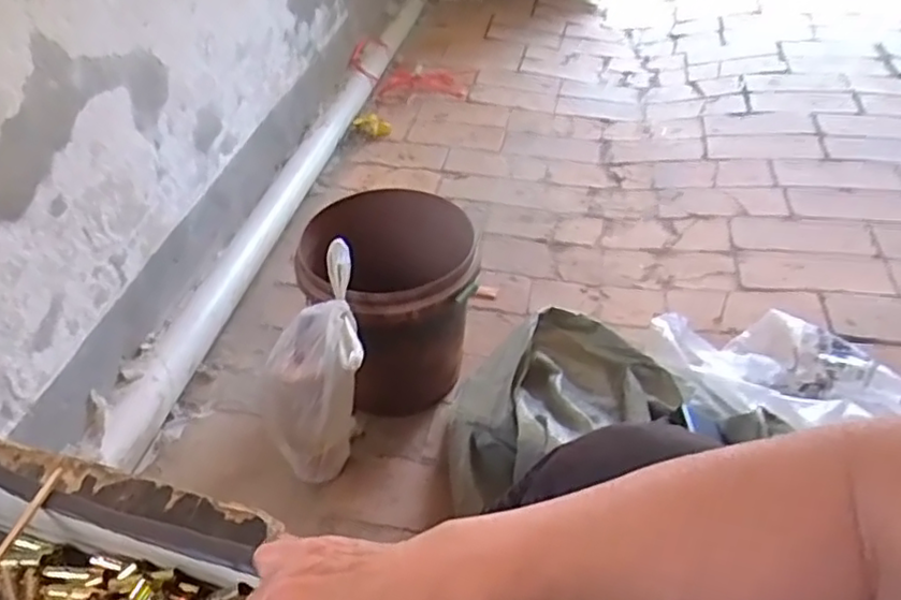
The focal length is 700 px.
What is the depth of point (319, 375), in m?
0.873
